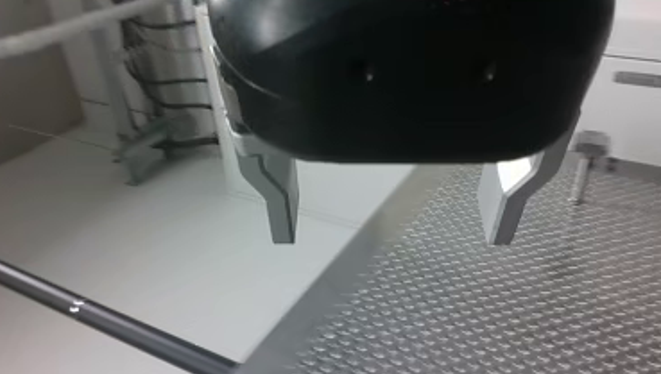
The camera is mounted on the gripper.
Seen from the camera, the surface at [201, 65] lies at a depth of 221 centimeters.
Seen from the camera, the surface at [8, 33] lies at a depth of 223 centimeters.
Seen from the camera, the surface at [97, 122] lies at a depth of 275 centimeters.
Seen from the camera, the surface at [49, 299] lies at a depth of 71 centimeters.
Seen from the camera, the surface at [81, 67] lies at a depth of 261 centimeters.
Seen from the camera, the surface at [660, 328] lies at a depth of 57 centimeters.
